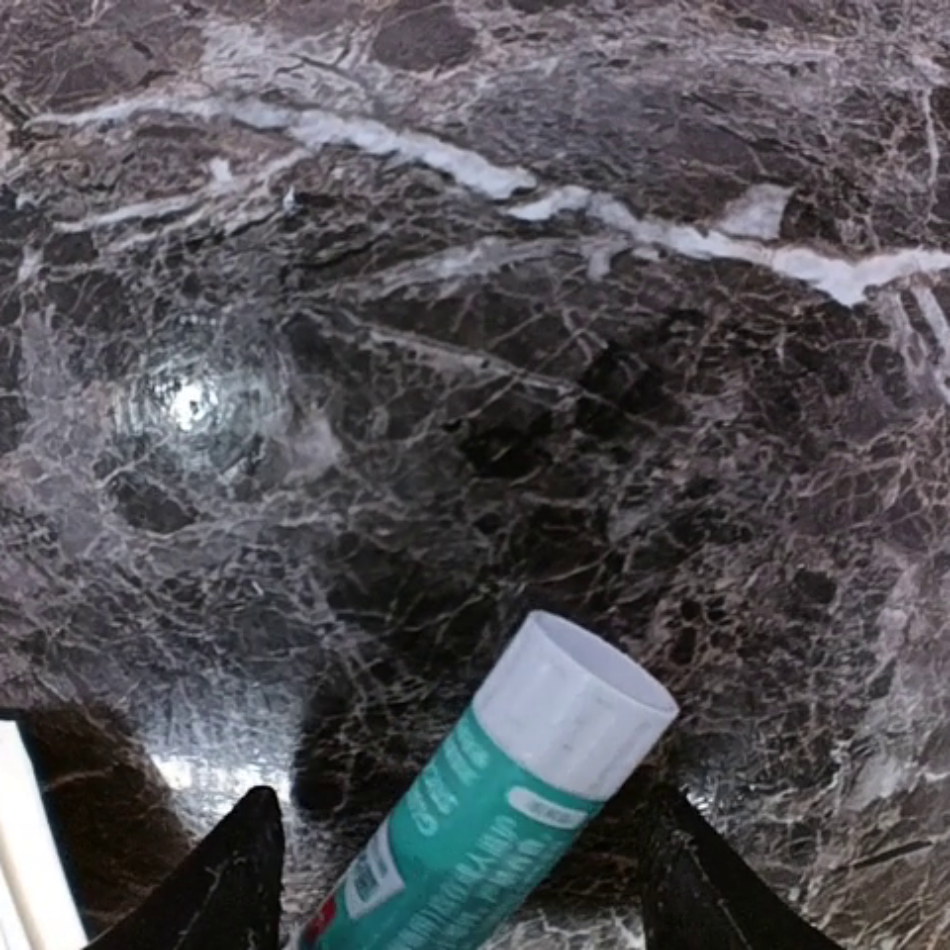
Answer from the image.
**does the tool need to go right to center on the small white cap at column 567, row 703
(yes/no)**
yes

